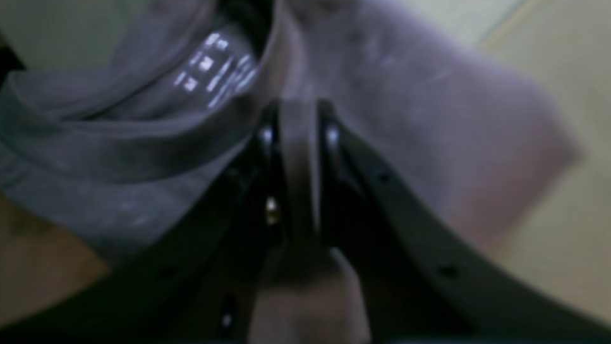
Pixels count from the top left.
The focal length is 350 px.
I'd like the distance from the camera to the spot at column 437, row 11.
19.5 centimetres
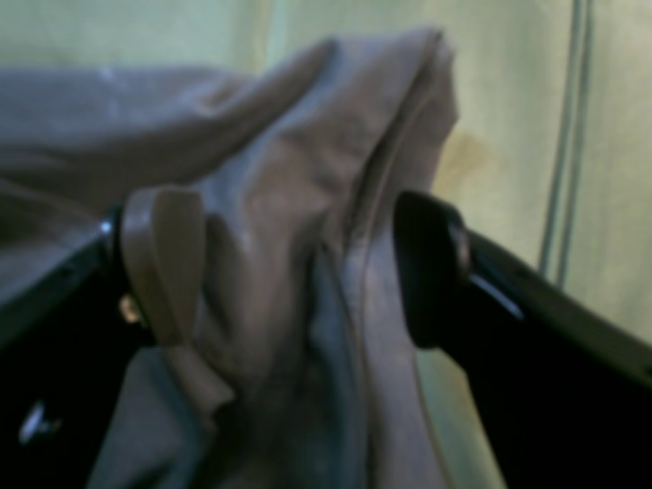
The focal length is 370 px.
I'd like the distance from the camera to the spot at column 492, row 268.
7.5 centimetres
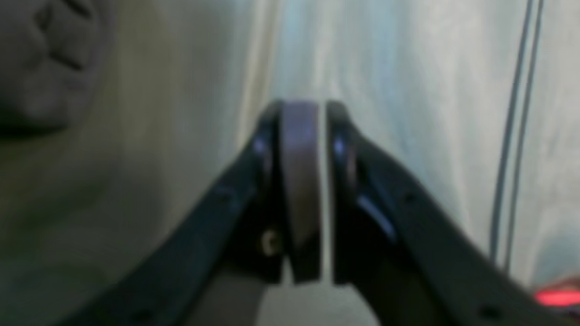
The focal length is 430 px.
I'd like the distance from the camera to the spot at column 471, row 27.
21.4 centimetres
